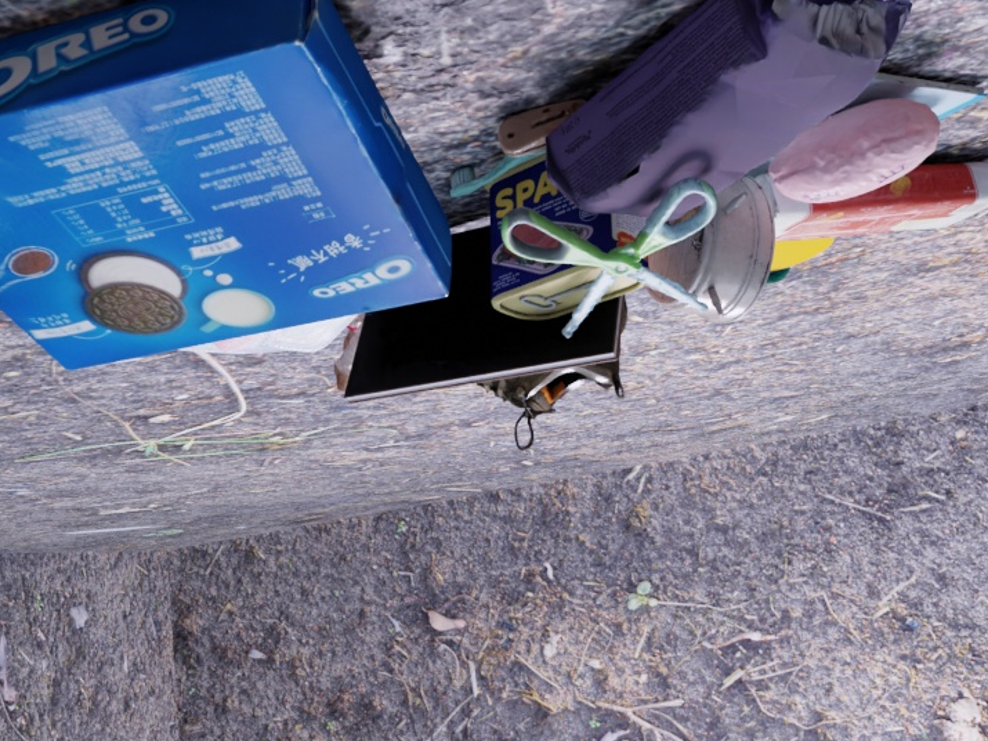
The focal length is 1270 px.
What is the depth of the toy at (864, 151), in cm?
80.3
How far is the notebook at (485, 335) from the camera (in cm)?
90.2
